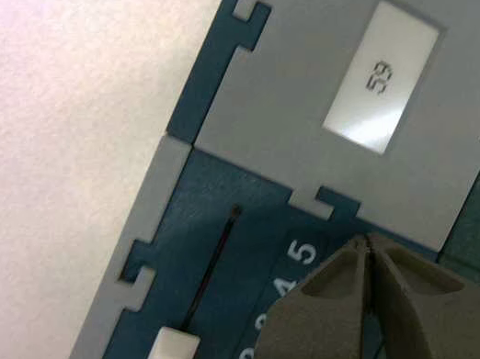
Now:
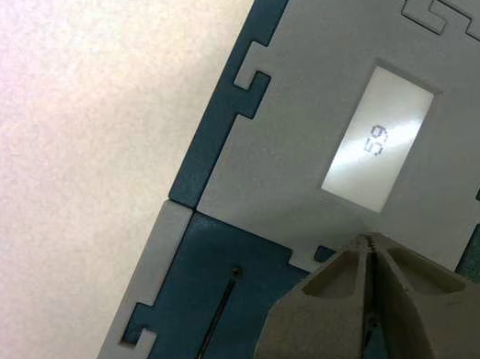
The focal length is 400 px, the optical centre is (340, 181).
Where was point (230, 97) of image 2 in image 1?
[229, 28]
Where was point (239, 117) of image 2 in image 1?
[239, 49]
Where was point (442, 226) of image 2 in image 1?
[446, 168]
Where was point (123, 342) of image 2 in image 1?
[121, 279]
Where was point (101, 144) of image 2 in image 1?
[96, 74]
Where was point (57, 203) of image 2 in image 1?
[51, 135]
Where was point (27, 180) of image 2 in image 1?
[19, 110]
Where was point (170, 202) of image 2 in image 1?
[168, 136]
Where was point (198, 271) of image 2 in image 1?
[197, 208]
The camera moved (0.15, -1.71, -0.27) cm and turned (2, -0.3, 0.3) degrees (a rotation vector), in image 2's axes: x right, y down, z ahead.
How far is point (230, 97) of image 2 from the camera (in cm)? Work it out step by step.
Same point in image 1: (229, 28)
Lens distortion: small
Corrected for the turn = (229, 28) rotated by (-2, 0.3, -0.3) degrees = (232, 45)
Disparity in y = 45 - 97 = -52 px
Pixels from centre = 45 - 181 = -136 px
Depth = (focal length * move down - pixels from centre * move ahead) / disparity = (400 * (-1.71) - (-136) * (-0.27)) / (-52) = (-684 - 36.72) / (-52) = -720.72 / (-52) = 13.9 cm
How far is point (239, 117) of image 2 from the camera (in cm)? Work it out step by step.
Same point in image 1: (239, 49)
Lens distortion: small
Corrected for the turn = (239, 49) rotated by (-2, 0.3, -0.3) degrees = (242, 65)
Disparity in y = 65 - 117 = -52 px
Pixels from centre = 65 - 181 = -116 px
Depth = (focal length * move down - pixels from centre * move ahead) / disparity = (400 * (-1.71) - (-116) * (-0.27)) / (-52) = (-684 - 31.32) / (-52) = -715.32 / (-52) = 13.8 cm
